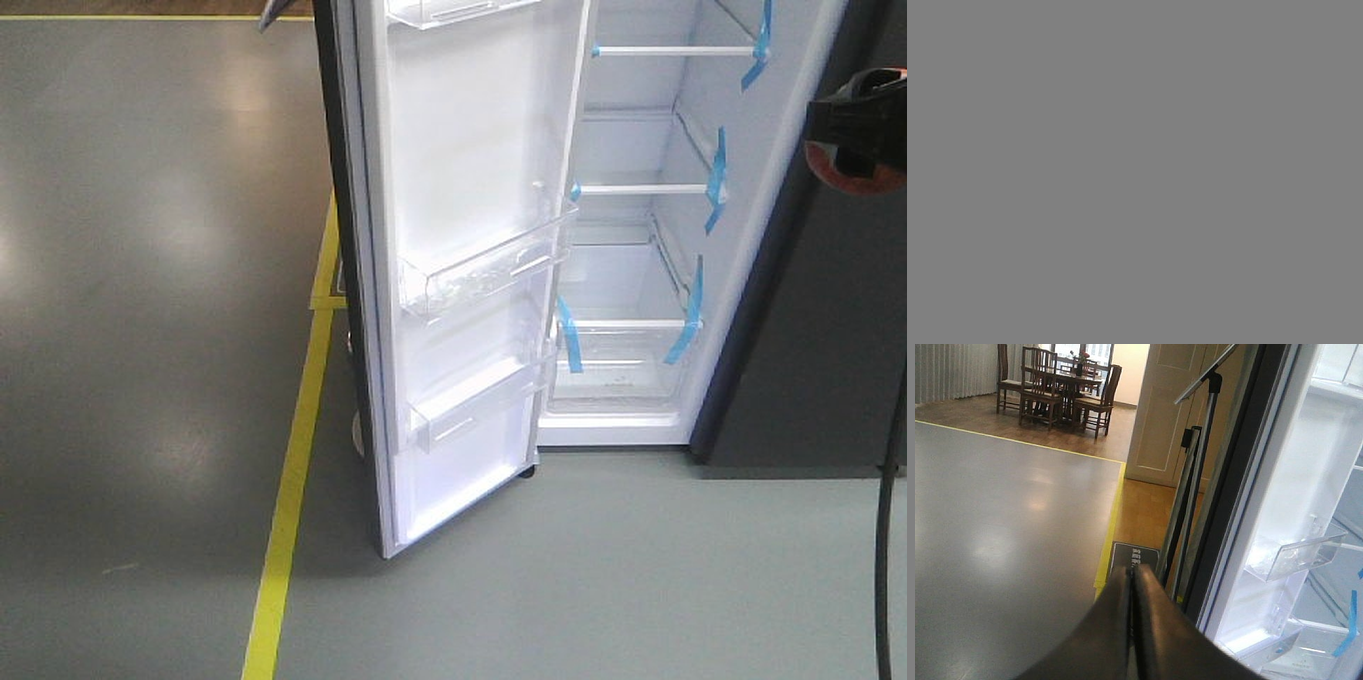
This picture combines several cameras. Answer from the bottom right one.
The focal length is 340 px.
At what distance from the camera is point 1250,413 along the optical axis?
0.64 meters

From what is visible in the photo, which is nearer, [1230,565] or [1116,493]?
[1230,565]

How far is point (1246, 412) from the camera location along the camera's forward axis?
2.127ft

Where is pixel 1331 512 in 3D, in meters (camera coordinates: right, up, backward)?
(0.482, -0.037, -0.832)

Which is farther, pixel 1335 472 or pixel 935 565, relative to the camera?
pixel 935 565

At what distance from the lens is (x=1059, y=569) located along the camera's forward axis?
181.3 centimetres

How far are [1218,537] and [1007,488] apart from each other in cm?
229.7

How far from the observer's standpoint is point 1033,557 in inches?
73.65

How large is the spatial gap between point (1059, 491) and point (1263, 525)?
224.2 cm

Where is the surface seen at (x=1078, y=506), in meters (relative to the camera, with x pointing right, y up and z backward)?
(-0.385, -0.069, -2.623)

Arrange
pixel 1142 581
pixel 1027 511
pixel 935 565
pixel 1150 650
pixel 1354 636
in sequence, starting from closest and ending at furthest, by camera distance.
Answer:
1. pixel 1150 650
2. pixel 1142 581
3. pixel 1354 636
4. pixel 935 565
5. pixel 1027 511

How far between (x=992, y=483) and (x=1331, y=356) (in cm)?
257.2

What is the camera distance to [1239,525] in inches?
27.05

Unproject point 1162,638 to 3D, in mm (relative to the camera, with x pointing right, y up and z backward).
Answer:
(7, -30, -74)

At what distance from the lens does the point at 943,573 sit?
1.62m

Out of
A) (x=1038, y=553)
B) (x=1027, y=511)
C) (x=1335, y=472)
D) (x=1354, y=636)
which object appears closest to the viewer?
(x=1335, y=472)

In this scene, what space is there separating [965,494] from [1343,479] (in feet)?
7.65

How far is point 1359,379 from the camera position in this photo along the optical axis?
0.68 metres

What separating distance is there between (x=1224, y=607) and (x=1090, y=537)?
1.54 metres

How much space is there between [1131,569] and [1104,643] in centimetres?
5.3

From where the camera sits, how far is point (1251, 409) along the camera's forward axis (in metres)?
0.64

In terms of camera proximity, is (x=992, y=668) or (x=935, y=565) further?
(x=935, y=565)

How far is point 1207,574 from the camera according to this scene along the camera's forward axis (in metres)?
0.74
